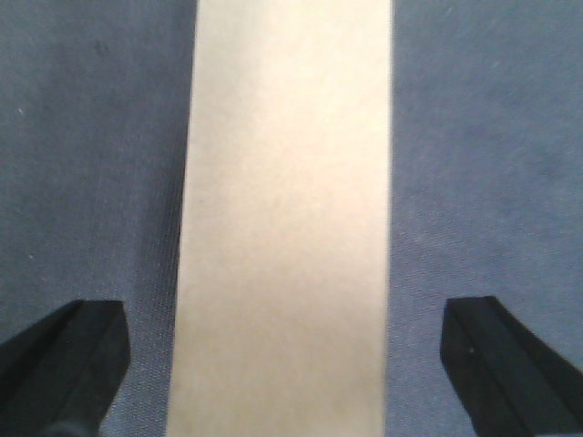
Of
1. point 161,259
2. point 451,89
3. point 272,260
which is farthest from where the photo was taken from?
point 451,89

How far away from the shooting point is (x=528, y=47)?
301 mm

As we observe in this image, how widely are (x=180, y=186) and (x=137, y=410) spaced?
0.426 feet

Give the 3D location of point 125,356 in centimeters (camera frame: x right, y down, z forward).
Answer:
(-3.6, 3.7, 10.6)

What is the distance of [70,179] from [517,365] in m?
0.255

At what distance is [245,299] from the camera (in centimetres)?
11.5

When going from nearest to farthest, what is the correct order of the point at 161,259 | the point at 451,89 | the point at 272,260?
the point at 272,260 < the point at 161,259 < the point at 451,89

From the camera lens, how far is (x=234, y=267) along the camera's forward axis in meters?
0.117

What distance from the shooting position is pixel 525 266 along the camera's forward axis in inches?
11.09

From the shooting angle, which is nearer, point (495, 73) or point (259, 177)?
point (259, 177)

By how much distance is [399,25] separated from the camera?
0.297 meters

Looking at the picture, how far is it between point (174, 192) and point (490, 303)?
20.5 cm

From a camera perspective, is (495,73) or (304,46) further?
(495,73)

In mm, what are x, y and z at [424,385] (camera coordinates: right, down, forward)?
(85, 110, 268)

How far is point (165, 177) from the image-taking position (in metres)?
0.273

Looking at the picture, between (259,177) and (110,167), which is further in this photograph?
(110,167)

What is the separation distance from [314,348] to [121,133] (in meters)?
0.210

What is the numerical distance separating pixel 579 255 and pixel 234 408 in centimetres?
26.6

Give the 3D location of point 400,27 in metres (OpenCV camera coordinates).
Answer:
(0.079, -0.113, 0.297)

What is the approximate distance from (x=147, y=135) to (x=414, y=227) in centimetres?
17.4

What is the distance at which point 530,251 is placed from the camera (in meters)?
0.283

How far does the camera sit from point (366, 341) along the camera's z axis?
0.364 ft

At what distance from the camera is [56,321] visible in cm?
9.6
